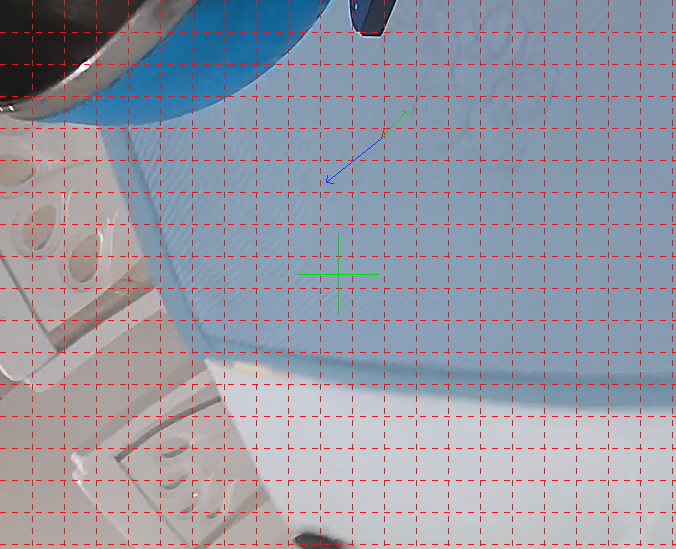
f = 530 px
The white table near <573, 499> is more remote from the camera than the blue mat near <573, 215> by 19.5 cm.
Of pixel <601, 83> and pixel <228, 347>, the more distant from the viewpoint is pixel <228, 347>.
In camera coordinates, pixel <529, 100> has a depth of 26.6 cm.
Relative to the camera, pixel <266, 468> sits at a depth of 68.2 cm.
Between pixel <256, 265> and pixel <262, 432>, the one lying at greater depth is pixel <262, 432>.
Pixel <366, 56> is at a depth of 28.4 cm.
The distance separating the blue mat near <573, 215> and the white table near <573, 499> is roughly 35.9 cm.
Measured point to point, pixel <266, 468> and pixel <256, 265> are 38.0 cm apart.
